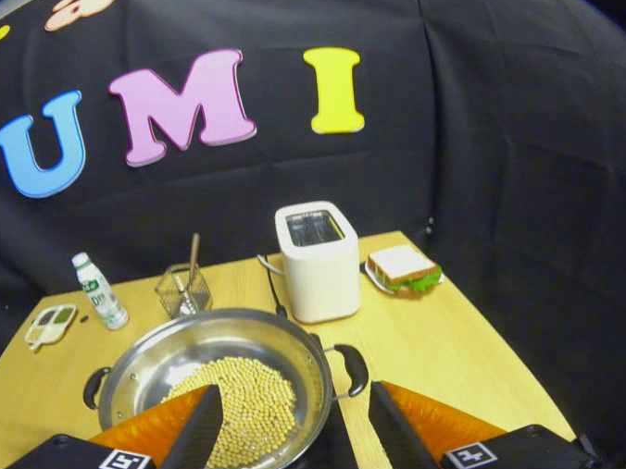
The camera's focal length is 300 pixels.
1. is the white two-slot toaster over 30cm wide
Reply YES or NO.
NO
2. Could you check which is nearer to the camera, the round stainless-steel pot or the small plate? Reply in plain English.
Weighing the round stainless-steel pot against the small plate for camera distance, the nearer is the round stainless-steel pot.
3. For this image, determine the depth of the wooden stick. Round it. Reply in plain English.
Measured from the camera, the wooden stick is 59cm away.
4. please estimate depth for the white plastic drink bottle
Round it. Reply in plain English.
The range from the camera to the white plastic drink bottle is 53cm.
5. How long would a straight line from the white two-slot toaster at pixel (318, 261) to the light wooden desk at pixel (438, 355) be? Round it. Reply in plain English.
A string stretched from the white two-slot toaster to the light wooden desk would measure 25cm.
